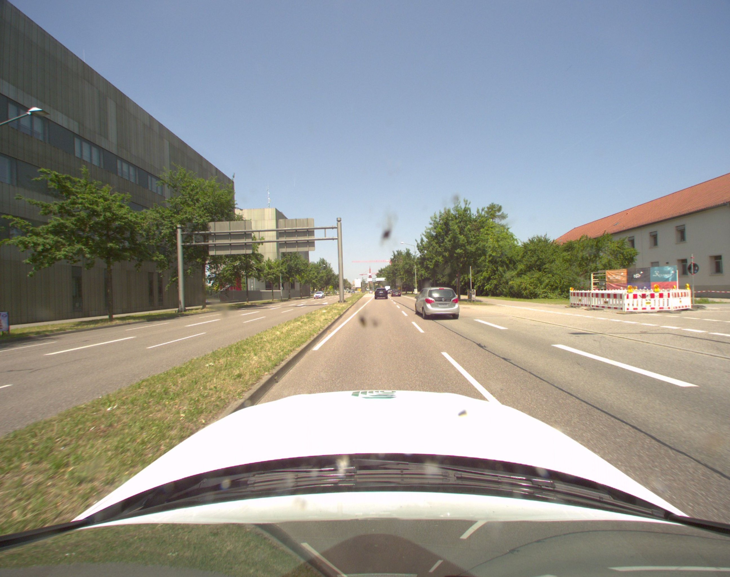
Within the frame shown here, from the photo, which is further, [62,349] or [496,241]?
[496,241]

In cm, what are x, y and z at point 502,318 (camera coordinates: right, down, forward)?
(643, 151, 1333)

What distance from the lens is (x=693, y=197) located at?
30196mm

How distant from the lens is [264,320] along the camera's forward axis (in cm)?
1463

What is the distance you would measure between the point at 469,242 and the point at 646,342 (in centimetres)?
2009

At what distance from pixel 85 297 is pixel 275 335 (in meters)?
26.0

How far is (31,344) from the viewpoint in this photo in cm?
1091

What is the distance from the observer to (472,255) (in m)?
25.2

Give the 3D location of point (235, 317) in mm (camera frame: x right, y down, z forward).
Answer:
(-8968, 2021, 18263)

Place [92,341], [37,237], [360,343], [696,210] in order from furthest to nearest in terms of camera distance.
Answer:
[696,210] → [37,237] → [92,341] → [360,343]

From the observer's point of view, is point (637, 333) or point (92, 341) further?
point (92, 341)

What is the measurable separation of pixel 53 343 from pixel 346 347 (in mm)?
12406

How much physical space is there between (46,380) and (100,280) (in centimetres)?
2633

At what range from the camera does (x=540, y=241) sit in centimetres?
3159

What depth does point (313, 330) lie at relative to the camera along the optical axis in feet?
28.7

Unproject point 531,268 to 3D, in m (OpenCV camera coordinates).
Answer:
(19.55, -2.21, 33.09)

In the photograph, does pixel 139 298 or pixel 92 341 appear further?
pixel 139 298

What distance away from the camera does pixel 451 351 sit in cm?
656

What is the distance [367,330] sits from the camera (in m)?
10.3

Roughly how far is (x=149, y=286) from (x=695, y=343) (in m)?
39.8

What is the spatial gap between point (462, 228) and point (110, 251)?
88.5 feet

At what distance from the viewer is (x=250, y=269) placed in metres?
37.3

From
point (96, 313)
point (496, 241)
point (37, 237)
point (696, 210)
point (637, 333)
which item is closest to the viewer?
point (637, 333)
